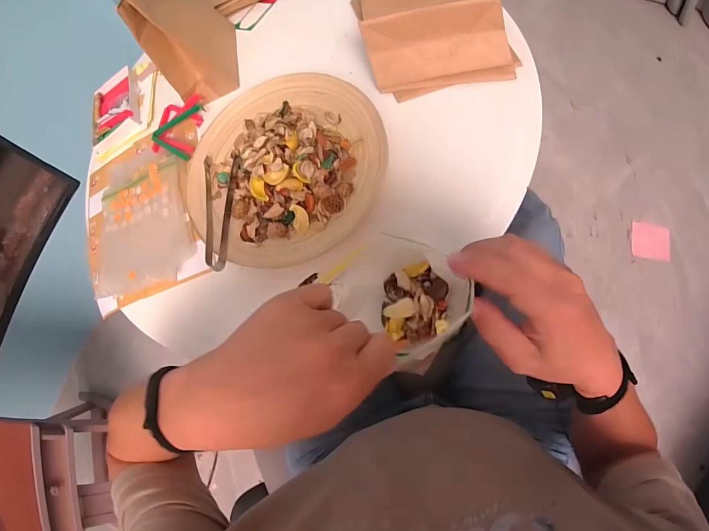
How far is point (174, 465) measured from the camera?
32.7cm

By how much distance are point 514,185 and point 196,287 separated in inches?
18.25

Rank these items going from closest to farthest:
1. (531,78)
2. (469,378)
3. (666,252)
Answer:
1. (531,78)
2. (469,378)
3. (666,252)

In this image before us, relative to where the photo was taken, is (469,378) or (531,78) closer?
(531,78)

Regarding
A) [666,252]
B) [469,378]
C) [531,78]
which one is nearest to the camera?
[531,78]

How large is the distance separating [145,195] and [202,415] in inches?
19.89

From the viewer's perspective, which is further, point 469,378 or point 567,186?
point 567,186

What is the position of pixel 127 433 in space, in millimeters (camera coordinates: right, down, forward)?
(-227, 179, 318)

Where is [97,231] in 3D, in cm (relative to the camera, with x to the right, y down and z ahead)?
(-49.6, -5.5, 62.7)

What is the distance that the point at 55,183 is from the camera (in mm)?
880

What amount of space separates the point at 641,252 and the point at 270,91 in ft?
3.514

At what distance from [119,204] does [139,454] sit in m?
0.466

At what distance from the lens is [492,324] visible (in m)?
0.268

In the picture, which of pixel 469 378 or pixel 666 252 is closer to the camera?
pixel 469 378

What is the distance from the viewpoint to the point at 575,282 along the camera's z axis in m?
0.229

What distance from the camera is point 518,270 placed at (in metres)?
0.232

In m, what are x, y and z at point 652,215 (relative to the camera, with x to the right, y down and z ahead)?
(0.921, -0.125, 0.920)

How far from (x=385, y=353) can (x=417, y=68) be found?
423mm

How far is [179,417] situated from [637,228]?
3.977ft

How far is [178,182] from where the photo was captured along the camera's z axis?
583 mm

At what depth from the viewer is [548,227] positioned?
53.2cm

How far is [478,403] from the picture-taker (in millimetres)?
527

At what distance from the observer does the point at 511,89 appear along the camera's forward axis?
0.483 metres
